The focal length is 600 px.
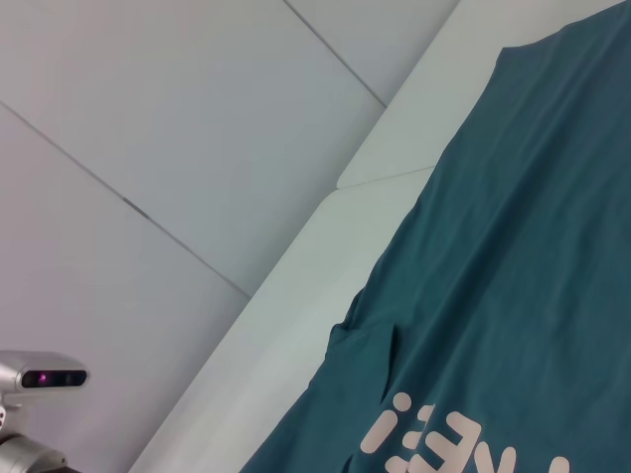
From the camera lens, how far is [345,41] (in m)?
0.964

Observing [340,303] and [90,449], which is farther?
[90,449]

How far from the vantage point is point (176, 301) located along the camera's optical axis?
0.889 meters

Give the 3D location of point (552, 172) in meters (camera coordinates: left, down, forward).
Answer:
(-0.199, -0.054, 0.507)

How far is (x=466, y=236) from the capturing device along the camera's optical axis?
53.9 cm

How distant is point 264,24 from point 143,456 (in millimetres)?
637

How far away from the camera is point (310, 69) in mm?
945

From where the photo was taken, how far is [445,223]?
0.585 metres

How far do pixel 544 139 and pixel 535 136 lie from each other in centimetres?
2.1

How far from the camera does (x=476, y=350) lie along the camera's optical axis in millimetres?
438

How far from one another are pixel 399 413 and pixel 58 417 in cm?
54.9

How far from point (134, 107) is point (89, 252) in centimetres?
21.1

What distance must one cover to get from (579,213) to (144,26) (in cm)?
64.8

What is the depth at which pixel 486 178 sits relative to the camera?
58.2 cm

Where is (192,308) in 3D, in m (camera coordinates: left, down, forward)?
(0.183, 0.107, 0.900)

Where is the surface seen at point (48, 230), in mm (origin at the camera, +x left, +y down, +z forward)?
(356, -9, 813)

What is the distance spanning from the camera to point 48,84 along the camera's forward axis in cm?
80.3

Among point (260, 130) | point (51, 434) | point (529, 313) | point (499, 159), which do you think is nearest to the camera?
point (529, 313)

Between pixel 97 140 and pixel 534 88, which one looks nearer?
pixel 534 88

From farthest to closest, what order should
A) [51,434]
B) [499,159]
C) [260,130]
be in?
[260,130] → [51,434] → [499,159]

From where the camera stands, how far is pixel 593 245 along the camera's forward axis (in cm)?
41.6

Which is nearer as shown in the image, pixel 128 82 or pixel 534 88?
pixel 534 88

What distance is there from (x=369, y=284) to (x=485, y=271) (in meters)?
0.145
